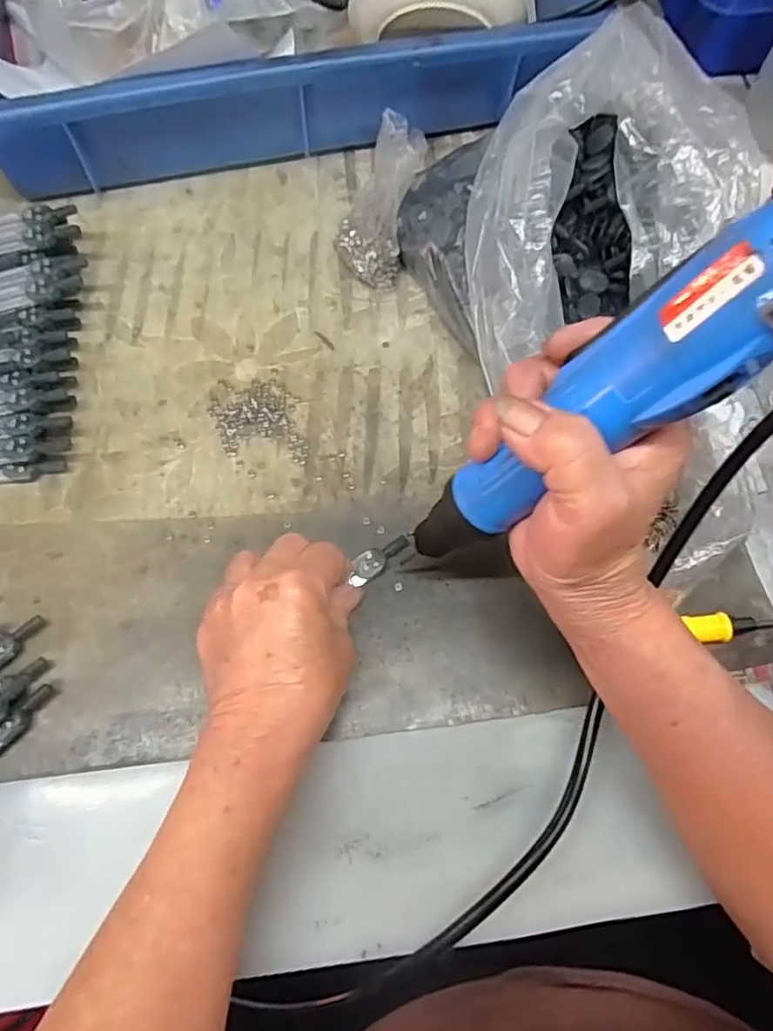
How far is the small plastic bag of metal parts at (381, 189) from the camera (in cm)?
41.6
